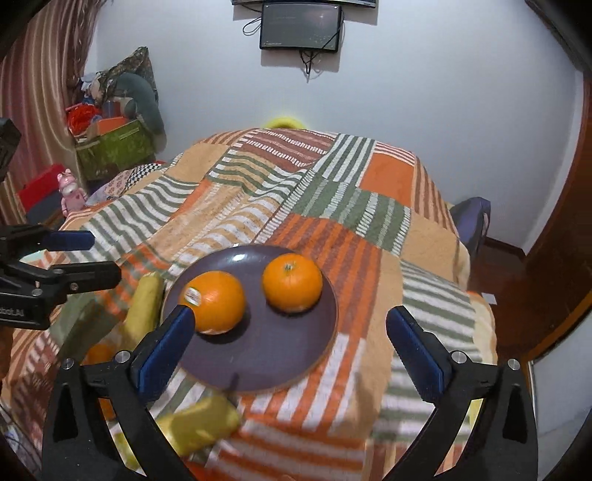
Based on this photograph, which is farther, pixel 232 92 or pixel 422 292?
pixel 232 92

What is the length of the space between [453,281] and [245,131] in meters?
0.577

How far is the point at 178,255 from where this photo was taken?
1.005 ft

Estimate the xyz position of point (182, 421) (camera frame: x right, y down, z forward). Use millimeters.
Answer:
(-83, 136, 124)

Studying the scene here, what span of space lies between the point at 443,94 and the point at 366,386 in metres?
1.353

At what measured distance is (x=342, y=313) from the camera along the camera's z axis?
9.65 inches

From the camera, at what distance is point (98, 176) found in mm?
1061

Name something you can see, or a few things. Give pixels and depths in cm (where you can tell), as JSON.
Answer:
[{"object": "green box", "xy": [115, 148], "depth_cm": 101.0}, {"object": "patchwork striped cloth", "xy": [370, 229], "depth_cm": 36.3}, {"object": "screen", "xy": [299, 25]}, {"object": "pink toy", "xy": [72, 195]}, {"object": "dark purple plate", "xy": [266, 355], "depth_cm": 20.7}]

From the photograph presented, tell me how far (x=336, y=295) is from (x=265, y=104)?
121.5 cm

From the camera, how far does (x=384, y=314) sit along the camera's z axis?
24.2 centimetres

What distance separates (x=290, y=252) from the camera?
0.962 ft

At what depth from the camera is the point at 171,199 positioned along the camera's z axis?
1.347 feet

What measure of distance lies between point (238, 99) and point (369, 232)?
1183 millimetres

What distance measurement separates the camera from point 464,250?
370 millimetres

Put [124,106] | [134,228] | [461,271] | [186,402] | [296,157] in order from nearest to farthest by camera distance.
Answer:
[186,402] → [134,228] → [461,271] → [296,157] → [124,106]

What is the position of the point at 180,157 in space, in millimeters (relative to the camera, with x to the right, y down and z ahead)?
(-267, -215, 484)

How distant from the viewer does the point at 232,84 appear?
1.042 metres

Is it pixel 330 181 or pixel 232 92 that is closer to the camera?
pixel 330 181
